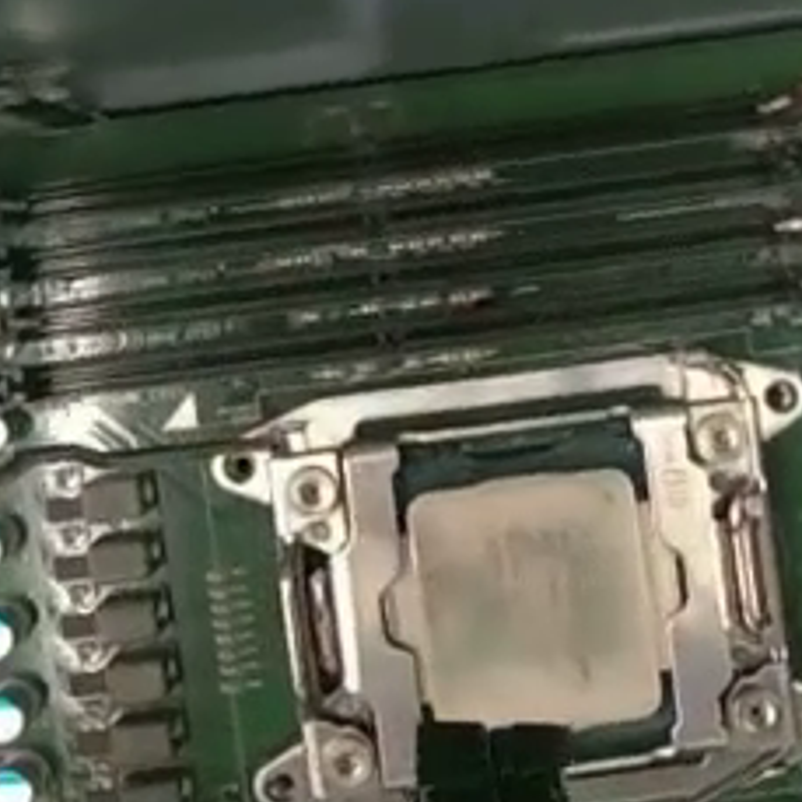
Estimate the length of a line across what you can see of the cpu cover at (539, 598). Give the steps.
Physical size ≈ 8.3 cm
Opposite edges: (285, 633), (774, 566)
Apparent size = √((774 − 285)² + (633 − 566)²) = 494 px
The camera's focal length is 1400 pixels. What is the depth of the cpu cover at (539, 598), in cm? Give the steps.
Depth = focal length × physical size ÷ apparent size = 1400 × 8.3 ÷ 494 = 23.5 cm
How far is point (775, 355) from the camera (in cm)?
24.0
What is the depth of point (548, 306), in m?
0.238
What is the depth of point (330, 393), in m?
0.240
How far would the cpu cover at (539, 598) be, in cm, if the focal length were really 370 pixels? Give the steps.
Depth = focal length × physical size ÷ apparent size = 370 × 8.3 ÷ 494 = 6.2 cm
